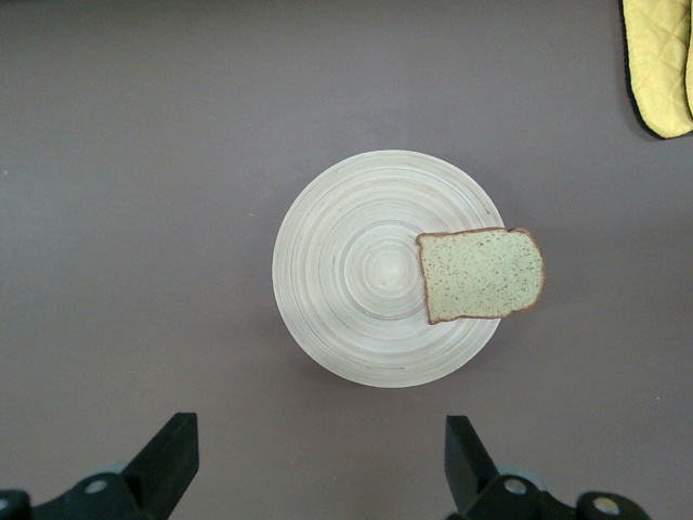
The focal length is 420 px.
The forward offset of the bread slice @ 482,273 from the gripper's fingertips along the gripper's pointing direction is 34 cm.
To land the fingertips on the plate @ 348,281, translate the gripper 1 cm to the right, 1 cm up and 39 cm forward.
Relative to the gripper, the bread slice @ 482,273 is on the right.
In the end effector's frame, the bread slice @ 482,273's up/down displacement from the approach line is 2 cm up.
